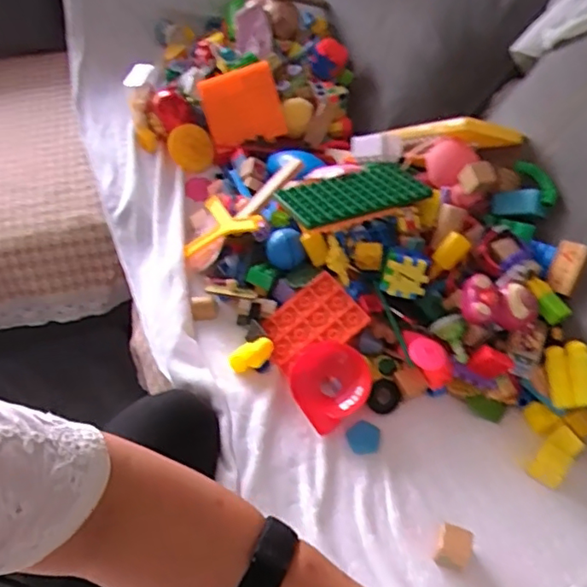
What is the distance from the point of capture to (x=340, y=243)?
0.738 m

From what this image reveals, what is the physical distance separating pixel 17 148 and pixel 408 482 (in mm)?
856

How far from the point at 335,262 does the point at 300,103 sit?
35.9 cm

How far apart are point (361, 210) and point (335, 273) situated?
0.295ft

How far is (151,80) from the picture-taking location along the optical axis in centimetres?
107.0

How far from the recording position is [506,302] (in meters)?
0.626

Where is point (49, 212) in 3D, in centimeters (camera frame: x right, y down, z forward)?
(-38.1, -12.8, 90.1)

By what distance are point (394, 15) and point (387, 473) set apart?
79.8 centimetres

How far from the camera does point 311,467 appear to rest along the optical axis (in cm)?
62.6

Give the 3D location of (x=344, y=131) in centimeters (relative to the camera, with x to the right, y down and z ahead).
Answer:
(8.9, -28.5, 101.4)

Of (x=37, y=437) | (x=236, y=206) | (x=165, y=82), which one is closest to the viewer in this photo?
(x=37, y=437)

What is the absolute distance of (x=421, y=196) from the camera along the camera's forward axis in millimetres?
748

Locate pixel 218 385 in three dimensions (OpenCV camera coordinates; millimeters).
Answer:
(-88, 108, 676)

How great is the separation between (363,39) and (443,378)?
65.6 centimetres

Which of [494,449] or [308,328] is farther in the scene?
[308,328]

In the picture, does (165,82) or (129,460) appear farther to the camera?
(165,82)

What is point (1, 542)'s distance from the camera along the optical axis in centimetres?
26.5

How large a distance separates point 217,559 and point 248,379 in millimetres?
389

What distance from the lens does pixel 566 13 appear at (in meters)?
0.797

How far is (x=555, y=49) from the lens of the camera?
0.800 metres

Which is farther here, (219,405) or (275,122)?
(275,122)

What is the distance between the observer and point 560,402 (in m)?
0.624

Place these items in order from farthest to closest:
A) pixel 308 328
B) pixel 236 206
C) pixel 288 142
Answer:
pixel 288 142 > pixel 236 206 > pixel 308 328
